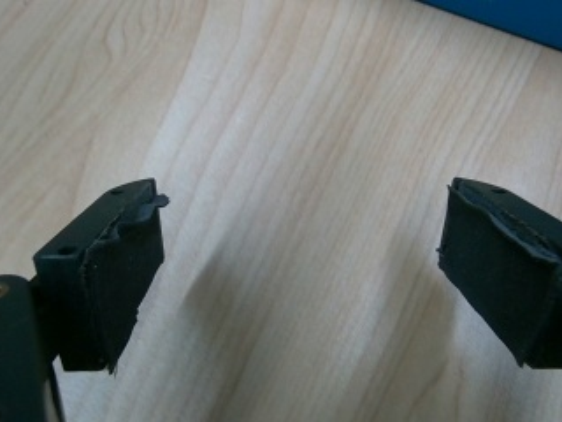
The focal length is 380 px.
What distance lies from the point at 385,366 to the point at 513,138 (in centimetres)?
8.4

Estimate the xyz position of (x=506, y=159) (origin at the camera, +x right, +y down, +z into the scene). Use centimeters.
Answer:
(7.2, -1.6, 12.1)

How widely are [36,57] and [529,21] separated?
186mm

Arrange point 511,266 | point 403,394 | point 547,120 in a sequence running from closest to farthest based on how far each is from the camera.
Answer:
point 511,266 → point 403,394 → point 547,120

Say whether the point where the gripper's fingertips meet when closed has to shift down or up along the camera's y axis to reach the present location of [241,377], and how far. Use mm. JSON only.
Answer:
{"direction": "down", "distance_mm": 43}

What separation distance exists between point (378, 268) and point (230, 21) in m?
0.112

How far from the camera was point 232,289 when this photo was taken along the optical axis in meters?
0.111

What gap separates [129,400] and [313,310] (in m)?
0.056

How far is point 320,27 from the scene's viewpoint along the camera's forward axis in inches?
5.81

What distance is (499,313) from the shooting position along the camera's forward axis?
78 mm

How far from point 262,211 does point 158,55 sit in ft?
0.260

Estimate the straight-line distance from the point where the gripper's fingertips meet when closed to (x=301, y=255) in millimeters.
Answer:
12

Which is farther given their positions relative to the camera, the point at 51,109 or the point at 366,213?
the point at 51,109

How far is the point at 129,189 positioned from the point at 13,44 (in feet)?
0.388

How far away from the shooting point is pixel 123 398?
0.102 metres

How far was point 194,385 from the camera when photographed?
10.2 cm

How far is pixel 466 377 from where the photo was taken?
0.324 feet

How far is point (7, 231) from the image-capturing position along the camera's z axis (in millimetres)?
124

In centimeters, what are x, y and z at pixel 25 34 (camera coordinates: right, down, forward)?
(-10.8, -7.4, 15.8)

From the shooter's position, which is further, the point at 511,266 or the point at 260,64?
the point at 260,64

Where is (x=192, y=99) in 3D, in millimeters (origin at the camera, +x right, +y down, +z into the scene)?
(-32, -41, 138)

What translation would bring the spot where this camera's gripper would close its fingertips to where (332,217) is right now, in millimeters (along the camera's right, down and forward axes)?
(8, 0, 6)

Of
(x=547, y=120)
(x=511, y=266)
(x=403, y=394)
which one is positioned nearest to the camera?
(x=511, y=266)

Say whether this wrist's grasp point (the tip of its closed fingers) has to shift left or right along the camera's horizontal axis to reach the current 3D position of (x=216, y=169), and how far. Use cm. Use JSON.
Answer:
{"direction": "left", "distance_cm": 3.0}

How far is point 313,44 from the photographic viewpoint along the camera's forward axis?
14.4 cm

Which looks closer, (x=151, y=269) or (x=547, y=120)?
(x=151, y=269)

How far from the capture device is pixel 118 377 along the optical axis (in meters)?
0.105
